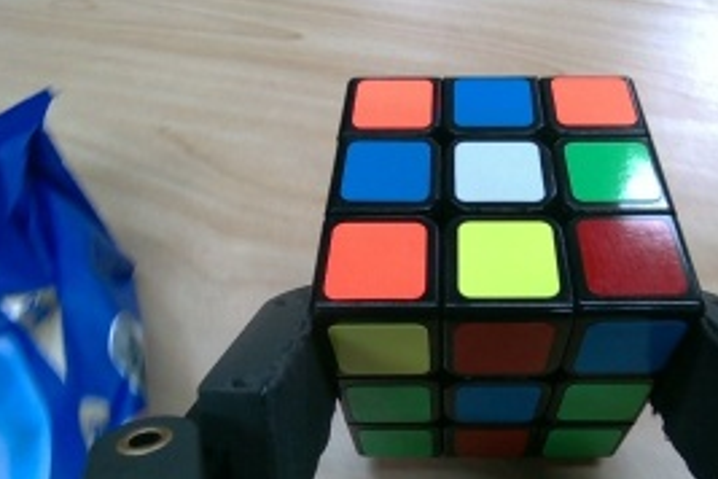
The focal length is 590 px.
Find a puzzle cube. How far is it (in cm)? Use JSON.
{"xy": [506, 308], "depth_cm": 7.6}
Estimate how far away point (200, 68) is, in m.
0.21
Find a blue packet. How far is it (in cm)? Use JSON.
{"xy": [12, 361], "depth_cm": 14.2}
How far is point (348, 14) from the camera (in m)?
0.22
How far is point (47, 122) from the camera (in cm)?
20.0
